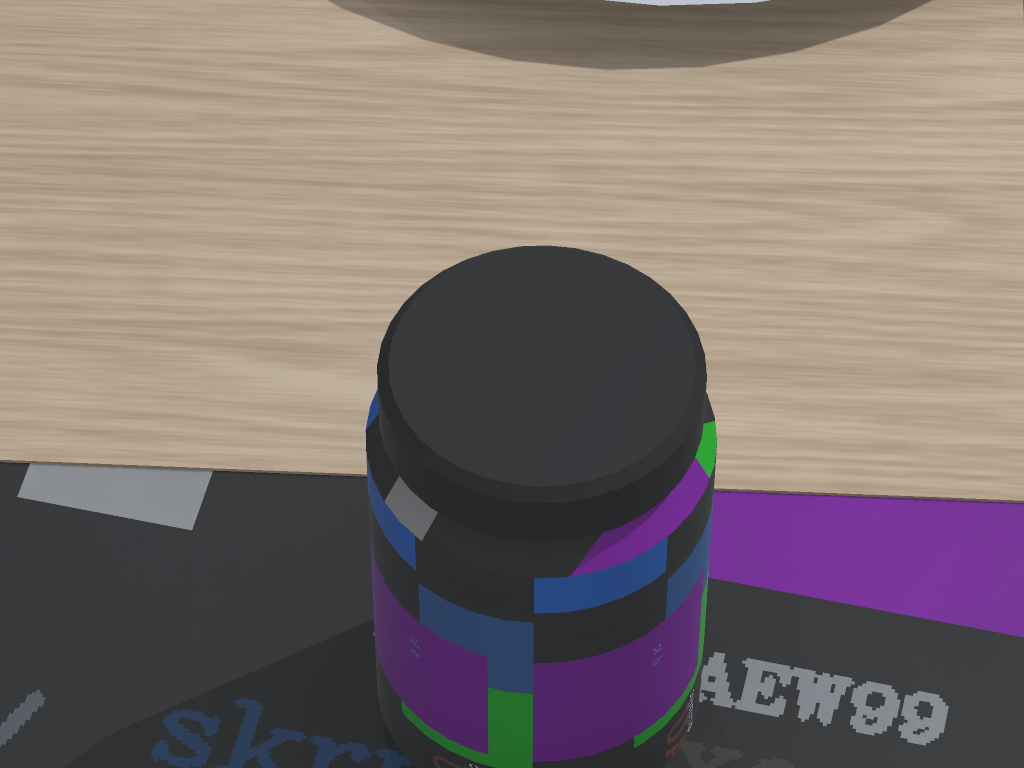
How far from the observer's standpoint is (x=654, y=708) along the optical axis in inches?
28.44

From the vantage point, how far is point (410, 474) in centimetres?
67.6

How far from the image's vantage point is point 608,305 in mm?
688

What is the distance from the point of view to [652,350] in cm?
68.2

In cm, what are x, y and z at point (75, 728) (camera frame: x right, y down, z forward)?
(-8.2, 6.5, 75.4)

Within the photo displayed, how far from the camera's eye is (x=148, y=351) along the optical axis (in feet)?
2.658

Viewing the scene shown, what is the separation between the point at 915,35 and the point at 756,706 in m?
0.179

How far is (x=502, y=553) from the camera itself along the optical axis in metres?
0.677

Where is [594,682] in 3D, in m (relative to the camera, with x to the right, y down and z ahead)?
(0.015, 0.053, 0.704)

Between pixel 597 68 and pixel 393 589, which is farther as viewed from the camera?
pixel 597 68

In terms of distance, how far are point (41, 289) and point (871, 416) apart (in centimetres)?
17.2

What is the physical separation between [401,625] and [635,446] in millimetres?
66

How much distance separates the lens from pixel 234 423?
79.9 cm

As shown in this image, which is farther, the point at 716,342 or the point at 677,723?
the point at 716,342

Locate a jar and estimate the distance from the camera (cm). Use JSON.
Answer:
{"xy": [540, 515], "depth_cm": 66.7}

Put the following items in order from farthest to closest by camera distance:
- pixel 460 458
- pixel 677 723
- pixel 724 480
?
pixel 724 480, pixel 677 723, pixel 460 458

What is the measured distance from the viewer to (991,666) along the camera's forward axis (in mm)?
763

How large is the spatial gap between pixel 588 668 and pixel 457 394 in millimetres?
58
